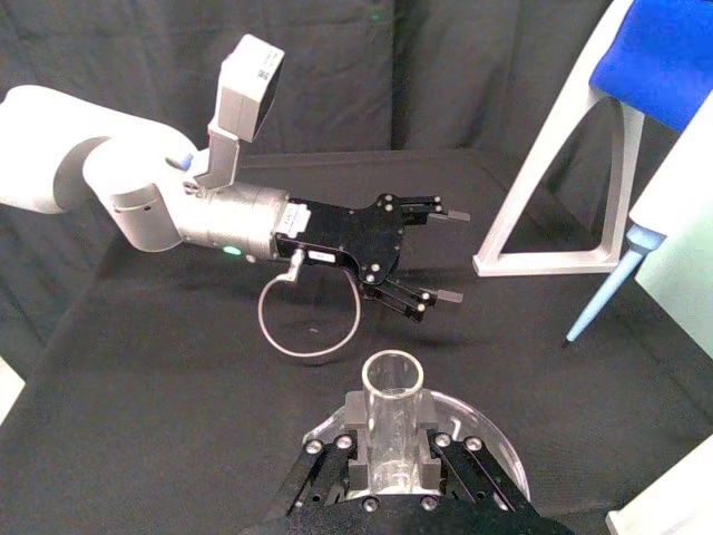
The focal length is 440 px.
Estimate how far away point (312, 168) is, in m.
0.70
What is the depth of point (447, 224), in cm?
56.7
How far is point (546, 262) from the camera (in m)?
0.49
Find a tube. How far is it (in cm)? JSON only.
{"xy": [392, 376], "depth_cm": 14.6}
